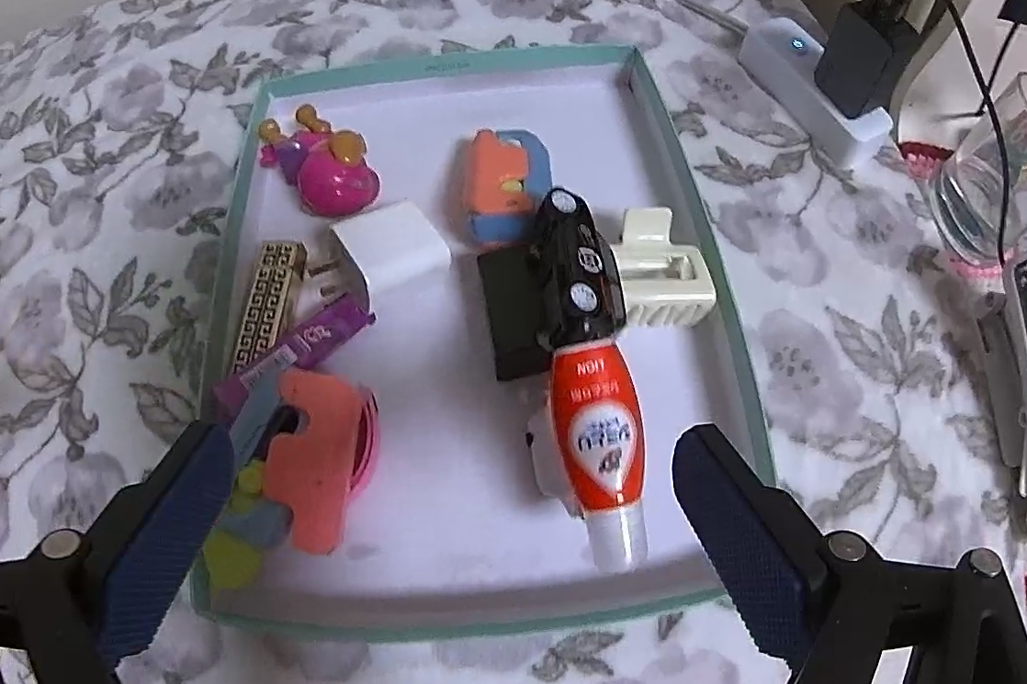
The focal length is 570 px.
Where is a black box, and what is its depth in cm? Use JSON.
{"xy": [510, 320], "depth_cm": 22.6}
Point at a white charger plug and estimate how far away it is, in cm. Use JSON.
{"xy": [393, 256], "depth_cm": 24.3}
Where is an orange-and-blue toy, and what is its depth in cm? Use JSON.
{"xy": [503, 187], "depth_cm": 25.6}
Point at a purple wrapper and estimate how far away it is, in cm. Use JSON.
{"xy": [310, 343], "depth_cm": 24.0}
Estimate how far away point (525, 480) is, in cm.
22.0
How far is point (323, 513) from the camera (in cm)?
18.8
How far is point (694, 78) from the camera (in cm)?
33.5
